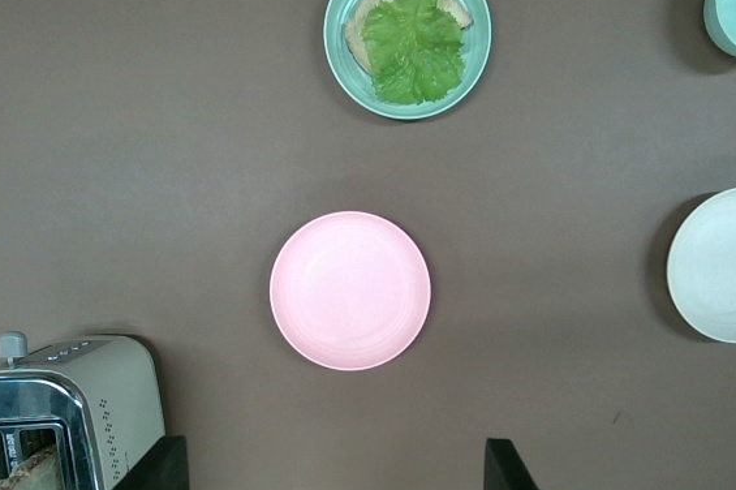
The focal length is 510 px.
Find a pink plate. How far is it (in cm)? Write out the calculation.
Pixel: (351, 279)
Edges: (270, 290), (429, 290)
Size in pixels = 429 - 270 = 159 px
Actual size ≈ 20.0 cm
Distance = focal length * actual size / size in pixels = 510 * 20.0 / 159 = 64.2 cm
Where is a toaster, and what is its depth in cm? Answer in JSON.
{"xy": [81, 396], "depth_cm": 49.4}
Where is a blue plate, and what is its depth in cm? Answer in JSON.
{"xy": [332, 31], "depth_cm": 60.6}
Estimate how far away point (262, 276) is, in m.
0.654
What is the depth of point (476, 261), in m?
0.653
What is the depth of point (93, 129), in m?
0.631
